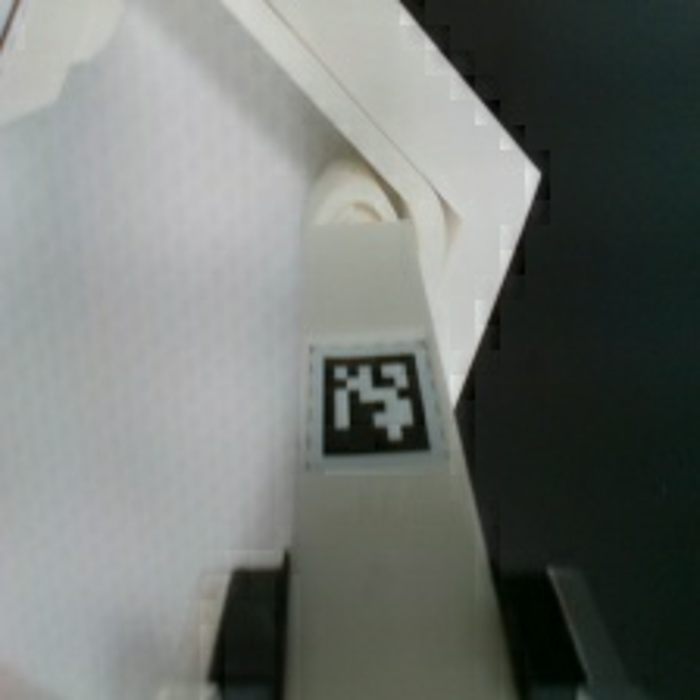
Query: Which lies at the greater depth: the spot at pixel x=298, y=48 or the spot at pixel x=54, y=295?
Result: The spot at pixel x=54, y=295 sits farther back.
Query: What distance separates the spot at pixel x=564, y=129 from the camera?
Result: I'd say 19.0 cm.
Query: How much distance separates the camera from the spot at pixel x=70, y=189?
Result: Roughly 16.8 cm.
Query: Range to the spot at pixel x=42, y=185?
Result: It's about 16.7 cm away.
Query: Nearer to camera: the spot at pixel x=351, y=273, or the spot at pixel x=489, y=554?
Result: Looks like the spot at pixel x=351, y=273.
